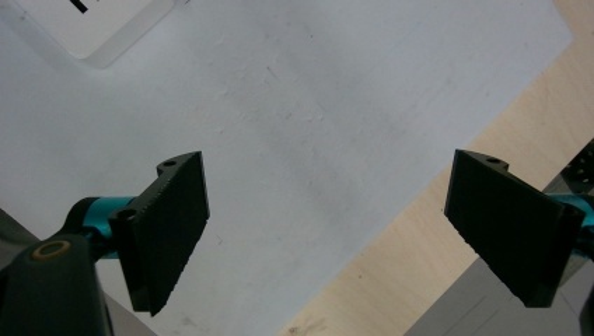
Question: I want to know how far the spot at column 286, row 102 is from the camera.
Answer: 277 millimeters

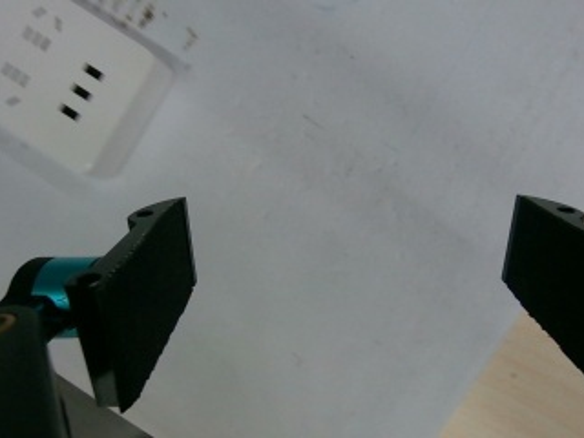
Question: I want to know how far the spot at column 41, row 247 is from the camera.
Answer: 280 millimeters

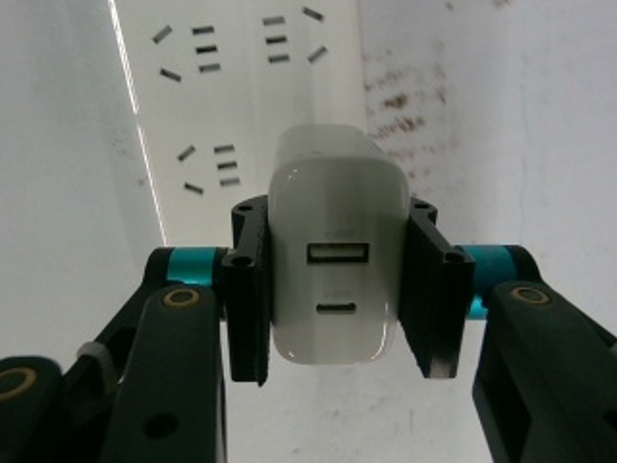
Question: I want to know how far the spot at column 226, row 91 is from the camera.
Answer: 152 millimeters

